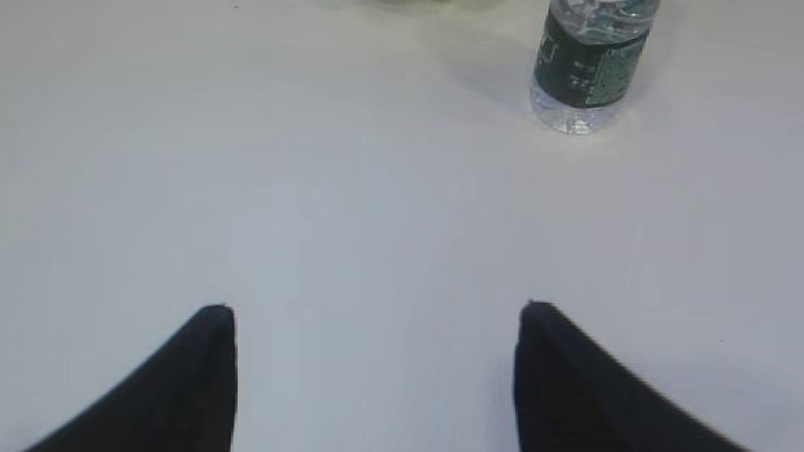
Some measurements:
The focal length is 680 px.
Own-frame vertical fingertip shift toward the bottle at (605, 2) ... Up
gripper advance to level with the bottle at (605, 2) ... 0.265 metres
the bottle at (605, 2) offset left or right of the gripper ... Right: 0.123 metres
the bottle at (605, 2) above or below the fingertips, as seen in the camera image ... Above
